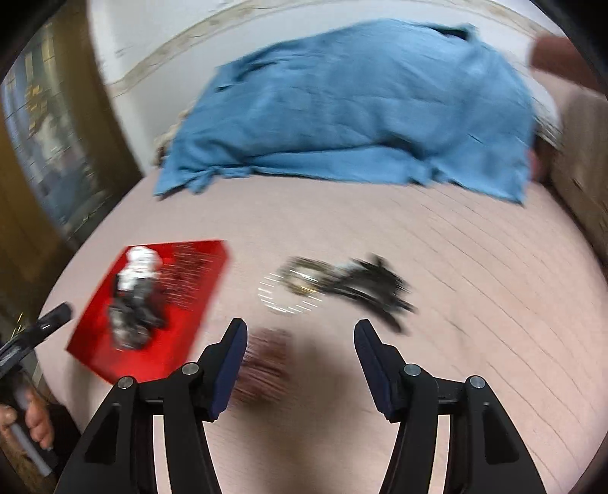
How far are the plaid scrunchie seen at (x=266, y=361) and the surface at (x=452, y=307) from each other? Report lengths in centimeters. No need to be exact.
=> 21 centimetres
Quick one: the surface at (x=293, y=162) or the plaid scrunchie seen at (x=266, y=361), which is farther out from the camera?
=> The surface at (x=293, y=162)
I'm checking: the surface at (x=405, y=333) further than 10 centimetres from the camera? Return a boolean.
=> True
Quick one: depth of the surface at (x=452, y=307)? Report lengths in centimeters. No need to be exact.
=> 22 centimetres
